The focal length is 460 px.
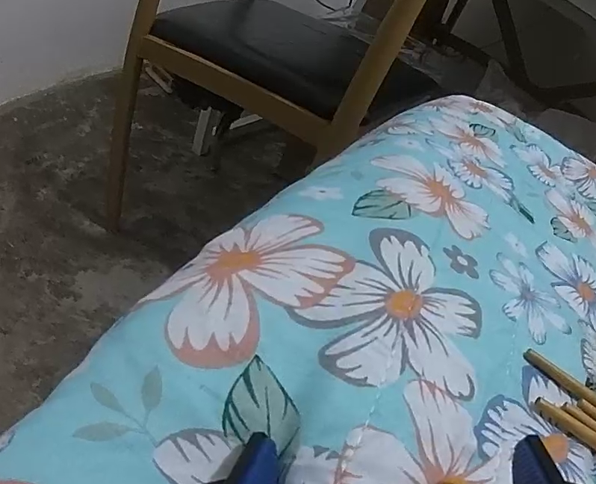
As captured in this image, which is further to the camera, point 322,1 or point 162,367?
point 322,1

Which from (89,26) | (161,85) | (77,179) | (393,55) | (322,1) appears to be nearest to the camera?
(393,55)

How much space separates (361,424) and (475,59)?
5.512 feet

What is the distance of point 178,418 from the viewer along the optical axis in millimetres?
109

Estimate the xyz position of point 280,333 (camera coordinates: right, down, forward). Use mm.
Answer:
(-5, 27, 136)

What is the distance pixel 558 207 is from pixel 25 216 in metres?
0.90

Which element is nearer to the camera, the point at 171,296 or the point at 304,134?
the point at 171,296

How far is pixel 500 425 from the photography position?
0.451ft

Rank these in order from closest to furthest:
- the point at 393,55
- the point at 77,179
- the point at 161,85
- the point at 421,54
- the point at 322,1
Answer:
the point at 393,55 < the point at 77,179 < the point at 421,54 < the point at 161,85 < the point at 322,1

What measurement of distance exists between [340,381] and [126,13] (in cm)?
147.5

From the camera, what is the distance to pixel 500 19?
138.1 cm

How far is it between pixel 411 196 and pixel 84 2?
1.31 meters

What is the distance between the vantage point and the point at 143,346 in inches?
5.00

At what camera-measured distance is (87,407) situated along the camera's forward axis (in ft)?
0.35

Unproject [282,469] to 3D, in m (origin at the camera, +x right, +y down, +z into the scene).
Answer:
(-0.005, 0.056, 0.105)

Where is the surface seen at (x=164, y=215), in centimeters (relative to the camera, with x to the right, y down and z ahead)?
(-27.4, -6.2, 92.0)

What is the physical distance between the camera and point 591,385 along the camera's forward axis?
0.17 meters

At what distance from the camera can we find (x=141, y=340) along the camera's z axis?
12.9 centimetres

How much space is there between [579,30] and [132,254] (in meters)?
1.58

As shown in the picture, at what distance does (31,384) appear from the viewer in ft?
1.91

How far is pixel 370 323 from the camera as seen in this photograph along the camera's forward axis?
0.15 meters

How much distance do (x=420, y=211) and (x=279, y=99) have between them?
1.289 feet

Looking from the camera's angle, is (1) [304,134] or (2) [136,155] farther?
(2) [136,155]
